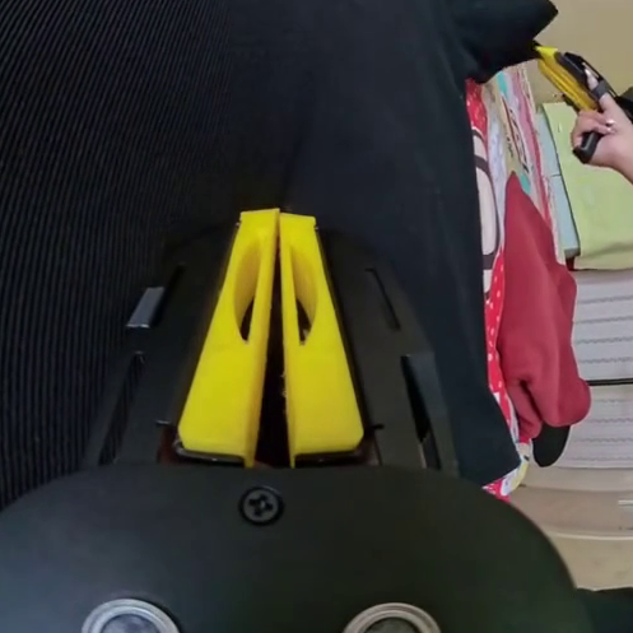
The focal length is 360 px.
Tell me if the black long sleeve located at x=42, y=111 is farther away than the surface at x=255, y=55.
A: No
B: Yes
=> A: No
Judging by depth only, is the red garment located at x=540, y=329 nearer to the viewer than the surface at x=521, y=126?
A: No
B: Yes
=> B: Yes
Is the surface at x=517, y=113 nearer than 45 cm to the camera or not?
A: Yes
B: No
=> B: No
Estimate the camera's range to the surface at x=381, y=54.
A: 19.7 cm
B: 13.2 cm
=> A: 19.7 cm
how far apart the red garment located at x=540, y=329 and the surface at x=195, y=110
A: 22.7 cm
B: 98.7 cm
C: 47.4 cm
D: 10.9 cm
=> C: 47.4 cm
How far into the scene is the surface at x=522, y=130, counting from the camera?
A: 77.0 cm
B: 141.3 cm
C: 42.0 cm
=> A: 77.0 cm
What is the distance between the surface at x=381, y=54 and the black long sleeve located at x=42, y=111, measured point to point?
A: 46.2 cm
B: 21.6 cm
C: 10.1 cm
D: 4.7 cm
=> B: 21.6 cm
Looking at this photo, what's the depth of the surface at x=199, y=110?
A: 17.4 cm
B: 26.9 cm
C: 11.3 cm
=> C: 11.3 cm
